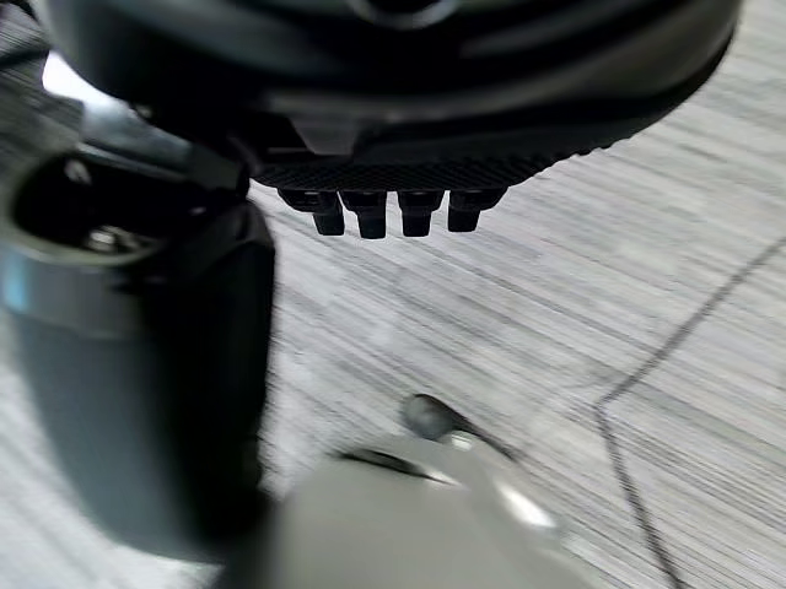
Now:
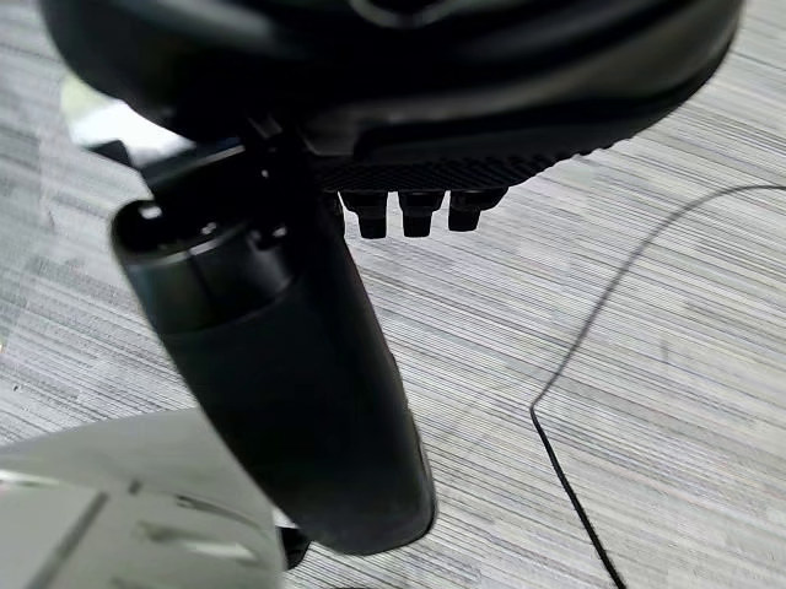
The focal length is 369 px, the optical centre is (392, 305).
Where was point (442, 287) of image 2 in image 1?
[526, 280]
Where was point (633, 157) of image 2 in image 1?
[765, 156]
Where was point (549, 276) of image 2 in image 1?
[650, 279]
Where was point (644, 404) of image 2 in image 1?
[748, 432]
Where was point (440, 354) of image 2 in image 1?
[516, 348]
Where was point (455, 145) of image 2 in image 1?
on the gripper
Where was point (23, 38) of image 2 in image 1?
hidden
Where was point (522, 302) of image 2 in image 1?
[614, 304]
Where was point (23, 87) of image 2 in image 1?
hidden
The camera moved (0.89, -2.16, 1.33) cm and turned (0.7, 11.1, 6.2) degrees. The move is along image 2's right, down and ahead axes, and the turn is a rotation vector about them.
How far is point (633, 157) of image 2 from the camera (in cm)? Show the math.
Match in image 1: (765, 156)
Lens distortion: small
With the camera's turn undone = (765, 156) rotated by (-0.7, -11.1, -6.2) degrees = (627, 153)
Shift in x = 627 - 633 = -6 px, too small to triangulate
Estimated depth ~ 69.8 cm
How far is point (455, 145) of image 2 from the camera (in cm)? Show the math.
Match in image 1: it moves with the camera, so can't triangulate
Estimated depth ~ 5.6 cm
